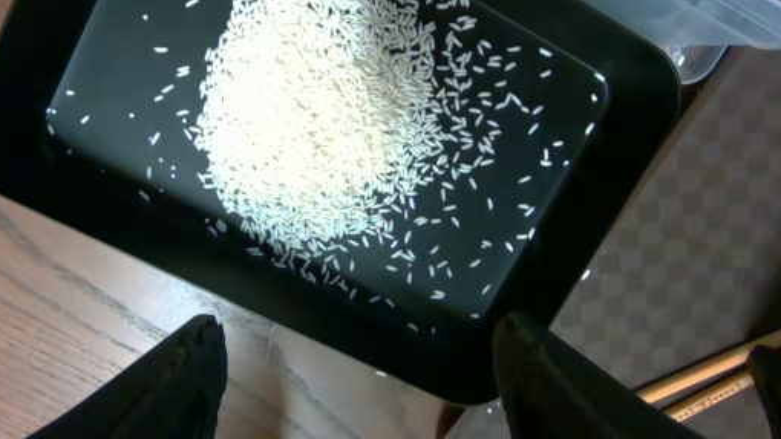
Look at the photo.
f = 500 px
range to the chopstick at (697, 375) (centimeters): 28.7
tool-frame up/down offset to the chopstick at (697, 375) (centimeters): 16.4 down
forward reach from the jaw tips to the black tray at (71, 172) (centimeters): 15.0
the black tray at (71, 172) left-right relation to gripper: left
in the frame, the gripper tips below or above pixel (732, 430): above
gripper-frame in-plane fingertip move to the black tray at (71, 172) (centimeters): 14.2 left / 4.0 down
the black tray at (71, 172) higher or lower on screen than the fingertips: higher
